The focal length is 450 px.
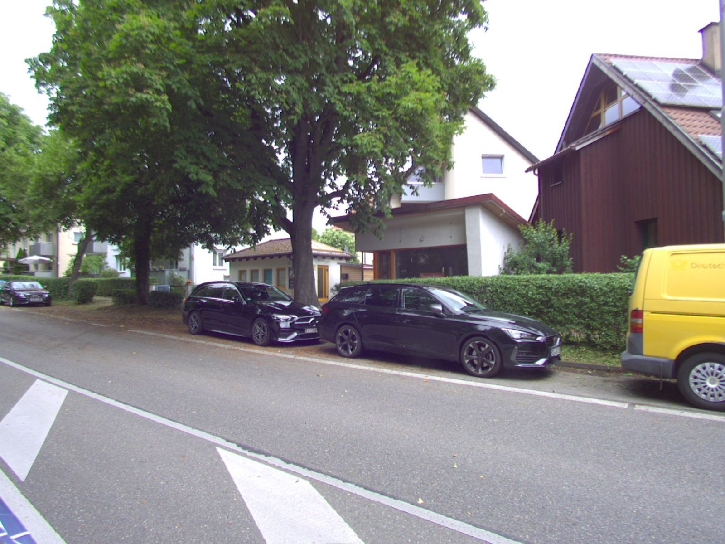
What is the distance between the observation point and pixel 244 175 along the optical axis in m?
11.3

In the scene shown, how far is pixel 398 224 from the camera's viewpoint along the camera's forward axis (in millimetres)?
17616

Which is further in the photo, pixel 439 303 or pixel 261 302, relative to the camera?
pixel 261 302

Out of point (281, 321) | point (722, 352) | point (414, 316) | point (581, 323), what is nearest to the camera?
point (722, 352)

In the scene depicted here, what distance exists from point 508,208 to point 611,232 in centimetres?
334

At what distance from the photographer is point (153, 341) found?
1075 cm

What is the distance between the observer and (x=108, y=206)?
16.3 meters

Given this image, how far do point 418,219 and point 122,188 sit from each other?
1063cm

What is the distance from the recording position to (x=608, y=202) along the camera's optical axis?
15.4 meters

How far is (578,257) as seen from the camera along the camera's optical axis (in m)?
15.5

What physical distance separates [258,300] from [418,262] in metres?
11.9

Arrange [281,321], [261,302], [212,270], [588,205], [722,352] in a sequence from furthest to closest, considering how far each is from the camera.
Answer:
[212,270] > [588,205] > [261,302] > [281,321] > [722,352]

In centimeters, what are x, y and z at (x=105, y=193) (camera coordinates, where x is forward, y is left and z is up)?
(1629, 953, 281)

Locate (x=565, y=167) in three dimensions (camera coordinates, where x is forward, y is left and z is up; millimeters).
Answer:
(16053, -7017, 3508)

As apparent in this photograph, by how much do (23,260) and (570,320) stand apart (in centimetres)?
5256

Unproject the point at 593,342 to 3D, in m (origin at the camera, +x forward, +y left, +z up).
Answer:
(8.87, -4.40, -1.30)

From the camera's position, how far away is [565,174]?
16083 mm

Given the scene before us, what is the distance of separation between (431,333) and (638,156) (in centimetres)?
1128

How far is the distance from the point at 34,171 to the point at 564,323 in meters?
19.2

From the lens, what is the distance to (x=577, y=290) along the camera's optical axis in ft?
29.1

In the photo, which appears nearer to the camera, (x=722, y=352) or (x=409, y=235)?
(x=722, y=352)

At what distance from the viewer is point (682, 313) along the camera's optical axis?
5.64 metres

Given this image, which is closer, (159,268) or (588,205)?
(588,205)
